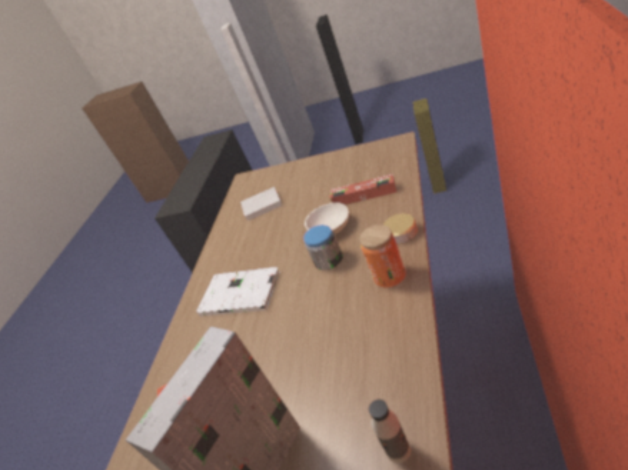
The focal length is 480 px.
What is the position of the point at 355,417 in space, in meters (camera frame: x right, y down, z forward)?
(0.076, 0.332, 0.880)

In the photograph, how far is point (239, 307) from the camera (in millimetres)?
1199

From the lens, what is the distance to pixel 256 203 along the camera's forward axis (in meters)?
1.546

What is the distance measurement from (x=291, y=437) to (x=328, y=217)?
0.650 m

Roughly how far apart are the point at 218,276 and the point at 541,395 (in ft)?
4.005

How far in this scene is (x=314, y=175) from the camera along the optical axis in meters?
1.610

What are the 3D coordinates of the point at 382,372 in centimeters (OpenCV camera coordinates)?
(13.4, 26.6, 93.2)

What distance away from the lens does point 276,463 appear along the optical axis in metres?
0.851

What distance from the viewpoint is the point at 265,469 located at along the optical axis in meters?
0.825

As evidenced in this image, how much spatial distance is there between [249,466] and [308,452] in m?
0.119

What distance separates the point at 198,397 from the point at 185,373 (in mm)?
44

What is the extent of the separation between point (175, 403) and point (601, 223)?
0.604 m

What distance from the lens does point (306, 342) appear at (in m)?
1.059

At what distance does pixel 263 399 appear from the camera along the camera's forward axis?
2.656 ft

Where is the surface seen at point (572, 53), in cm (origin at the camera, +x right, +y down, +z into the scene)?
(30.3, -21.3, 53.9)

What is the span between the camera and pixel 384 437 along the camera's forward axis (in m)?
0.742

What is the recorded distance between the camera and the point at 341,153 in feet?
5.448
